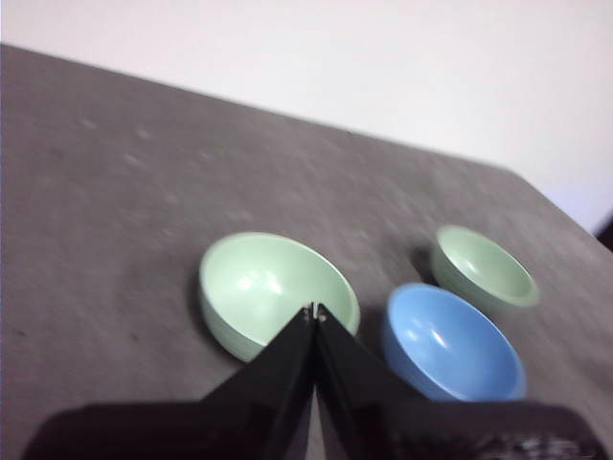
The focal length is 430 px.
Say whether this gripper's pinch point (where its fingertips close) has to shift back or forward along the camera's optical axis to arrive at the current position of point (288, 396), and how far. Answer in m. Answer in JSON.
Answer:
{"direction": "back", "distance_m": 0.048}

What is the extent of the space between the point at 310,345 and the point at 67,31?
0.737m

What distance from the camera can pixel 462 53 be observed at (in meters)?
0.923

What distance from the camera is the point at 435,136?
1.052m

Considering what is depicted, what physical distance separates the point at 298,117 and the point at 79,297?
63.3cm

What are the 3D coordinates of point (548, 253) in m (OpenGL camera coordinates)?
(0.453, -0.044, -0.843)

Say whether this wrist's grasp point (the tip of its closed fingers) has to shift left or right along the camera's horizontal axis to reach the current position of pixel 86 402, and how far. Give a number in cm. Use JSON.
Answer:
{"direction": "left", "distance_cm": 15.0}

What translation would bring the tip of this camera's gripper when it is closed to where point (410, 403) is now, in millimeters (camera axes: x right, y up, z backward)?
(13, 4, 75)

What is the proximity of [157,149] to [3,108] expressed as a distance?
0.174 m

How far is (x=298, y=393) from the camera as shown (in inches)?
3.83

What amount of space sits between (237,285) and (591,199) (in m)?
1.474

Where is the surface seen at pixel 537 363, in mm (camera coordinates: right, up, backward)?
(274, -163, -534)

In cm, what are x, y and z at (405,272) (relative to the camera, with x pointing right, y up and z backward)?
(12.3, -5.6, -58.1)

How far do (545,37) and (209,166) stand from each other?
82.2 centimetres

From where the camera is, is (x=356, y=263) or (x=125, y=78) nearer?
(x=356, y=263)

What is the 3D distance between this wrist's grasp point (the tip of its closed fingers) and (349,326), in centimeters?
24.3

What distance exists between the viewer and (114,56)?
70.1 cm

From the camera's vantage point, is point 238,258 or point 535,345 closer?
point 238,258

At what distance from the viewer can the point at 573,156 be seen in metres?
1.268

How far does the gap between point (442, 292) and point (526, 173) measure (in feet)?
3.035

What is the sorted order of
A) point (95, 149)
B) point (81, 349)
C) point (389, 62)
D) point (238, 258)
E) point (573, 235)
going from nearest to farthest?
1. point (81, 349)
2. point (238, 258)
3. point (95, 149)
4. point (389, 62)
5. point (573, 235)

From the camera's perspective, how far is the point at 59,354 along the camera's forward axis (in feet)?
1.007

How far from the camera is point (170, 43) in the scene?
0.719 m

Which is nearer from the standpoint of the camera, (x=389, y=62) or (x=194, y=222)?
(x=194, y=222)

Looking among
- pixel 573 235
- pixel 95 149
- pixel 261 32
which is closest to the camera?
pixel 95 149

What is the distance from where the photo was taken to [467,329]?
466 mm

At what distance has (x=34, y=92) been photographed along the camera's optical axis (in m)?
0.562
